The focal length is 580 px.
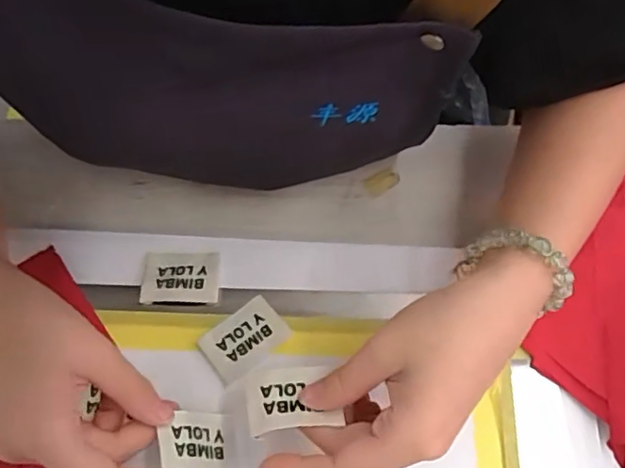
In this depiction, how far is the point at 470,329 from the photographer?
0.856 ft

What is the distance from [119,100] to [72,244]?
12.3 centimetres

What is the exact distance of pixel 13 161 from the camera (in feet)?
1.478

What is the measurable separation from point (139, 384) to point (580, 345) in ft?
0.854

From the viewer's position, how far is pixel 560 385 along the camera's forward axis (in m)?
0.338

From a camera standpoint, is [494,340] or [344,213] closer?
[494,340]

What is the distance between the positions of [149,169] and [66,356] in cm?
15.8

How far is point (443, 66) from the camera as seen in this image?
0.957ft

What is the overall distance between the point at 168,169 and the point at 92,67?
0.113 metres

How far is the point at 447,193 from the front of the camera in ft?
1.397

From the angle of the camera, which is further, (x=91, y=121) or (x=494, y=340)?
(x=91, y=121)

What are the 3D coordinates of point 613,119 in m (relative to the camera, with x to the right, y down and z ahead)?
(0.179, -0.068, 0.338)

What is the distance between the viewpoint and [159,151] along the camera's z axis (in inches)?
15.01

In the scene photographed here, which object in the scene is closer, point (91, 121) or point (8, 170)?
point (91, 121)

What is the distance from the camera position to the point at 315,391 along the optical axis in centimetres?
28.5

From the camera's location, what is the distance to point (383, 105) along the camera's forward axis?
328 millimetres

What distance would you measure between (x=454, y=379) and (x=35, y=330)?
201 millimetres

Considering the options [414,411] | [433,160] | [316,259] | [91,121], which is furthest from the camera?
[433,160]

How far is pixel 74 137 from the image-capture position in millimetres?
363

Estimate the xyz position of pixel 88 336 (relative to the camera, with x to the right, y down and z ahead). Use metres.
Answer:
(-0.113, 0.052, 0.294)

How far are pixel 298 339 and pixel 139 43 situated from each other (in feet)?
0.618

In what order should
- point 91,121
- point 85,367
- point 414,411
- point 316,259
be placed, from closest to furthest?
point 414,411
point 85,367
point 91,121
point 316,259

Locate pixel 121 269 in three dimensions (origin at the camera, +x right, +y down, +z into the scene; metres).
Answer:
(-0.126, 0.024, 0.386)
